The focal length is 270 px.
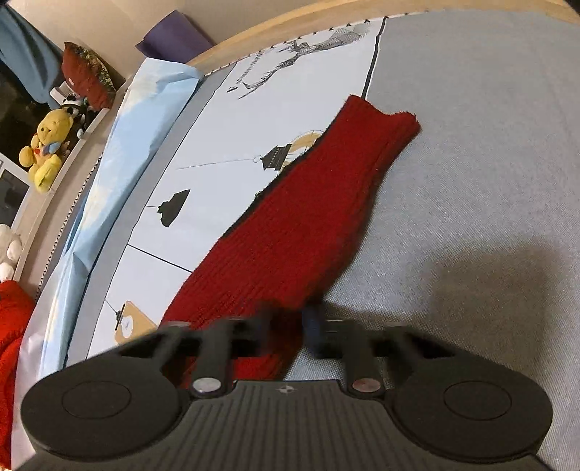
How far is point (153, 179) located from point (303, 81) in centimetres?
28.2

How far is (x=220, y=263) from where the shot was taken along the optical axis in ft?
0.597

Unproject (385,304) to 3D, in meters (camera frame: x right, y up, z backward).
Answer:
(0.053, -0.034, -0.139)

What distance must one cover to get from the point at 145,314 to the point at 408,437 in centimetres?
28.4

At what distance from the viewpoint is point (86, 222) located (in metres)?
0.448

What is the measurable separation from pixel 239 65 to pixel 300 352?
1.693 ft

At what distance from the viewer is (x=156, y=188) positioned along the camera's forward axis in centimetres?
37.7

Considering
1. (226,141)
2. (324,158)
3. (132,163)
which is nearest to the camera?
(324,158)

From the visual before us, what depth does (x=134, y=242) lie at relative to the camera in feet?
1.122

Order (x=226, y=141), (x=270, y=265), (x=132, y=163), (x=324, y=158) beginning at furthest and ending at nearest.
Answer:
(x=132, y=163) > (x=226, y=141) > (x=324, y=158) > (x=270, y=265)

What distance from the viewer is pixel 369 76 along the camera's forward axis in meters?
0.231

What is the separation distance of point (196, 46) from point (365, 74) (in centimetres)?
92.8

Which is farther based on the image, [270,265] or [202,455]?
[270,265]

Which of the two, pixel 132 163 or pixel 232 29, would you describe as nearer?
pixel 132 163

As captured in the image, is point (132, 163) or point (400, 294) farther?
point (132, 163)

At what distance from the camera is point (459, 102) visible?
16.3 centimetres

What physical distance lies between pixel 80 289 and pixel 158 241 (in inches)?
11.23

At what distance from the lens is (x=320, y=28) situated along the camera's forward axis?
34.2cm

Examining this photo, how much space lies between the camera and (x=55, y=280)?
49.2cm

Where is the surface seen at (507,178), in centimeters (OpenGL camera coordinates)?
(13.4, 3.9, -12.3)

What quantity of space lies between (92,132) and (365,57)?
1123 mm

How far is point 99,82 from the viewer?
78.4 cm

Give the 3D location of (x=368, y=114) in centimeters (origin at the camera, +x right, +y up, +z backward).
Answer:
(6.5, 10.3, -19.6)
